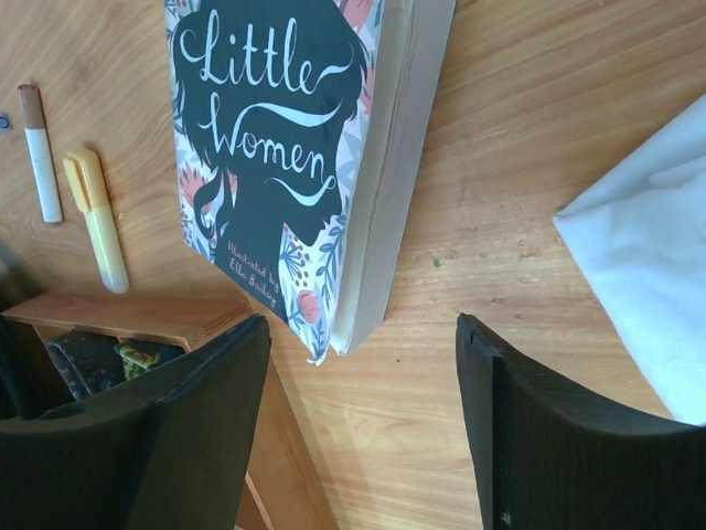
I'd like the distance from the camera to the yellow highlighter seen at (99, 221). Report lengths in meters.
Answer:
About 0.360 meters.
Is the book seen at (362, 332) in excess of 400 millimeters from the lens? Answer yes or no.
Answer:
No.
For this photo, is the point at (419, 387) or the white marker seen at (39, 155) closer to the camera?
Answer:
The point at (419, 387).
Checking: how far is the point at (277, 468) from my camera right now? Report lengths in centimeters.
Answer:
About 32.7 centimeters.
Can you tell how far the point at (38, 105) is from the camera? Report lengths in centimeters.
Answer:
About 35.8 centimeters.
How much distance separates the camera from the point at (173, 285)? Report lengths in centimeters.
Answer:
About 36.0 centimeters.
